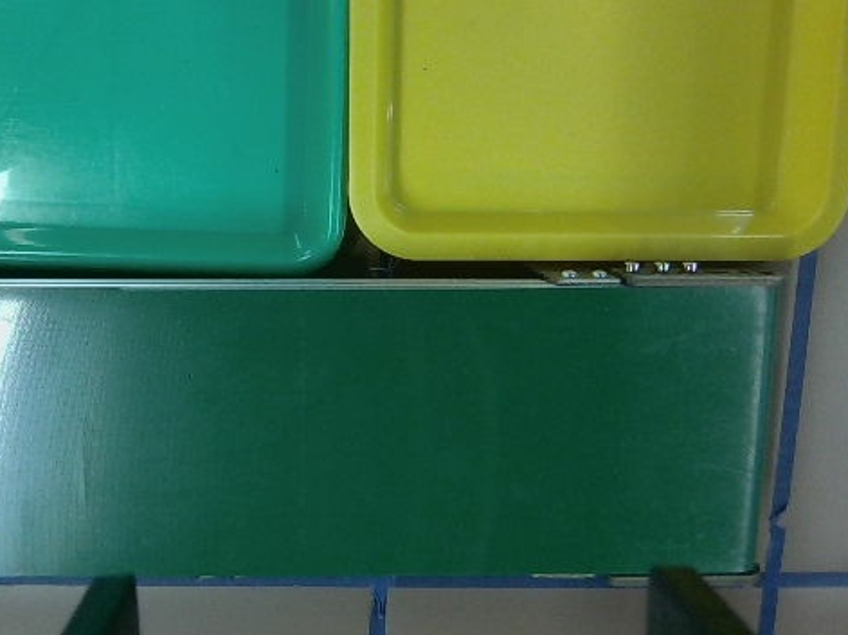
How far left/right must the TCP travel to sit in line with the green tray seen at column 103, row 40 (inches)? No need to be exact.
left 5
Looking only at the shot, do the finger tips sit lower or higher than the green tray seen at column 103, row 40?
lower
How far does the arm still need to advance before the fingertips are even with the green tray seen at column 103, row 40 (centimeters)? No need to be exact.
31
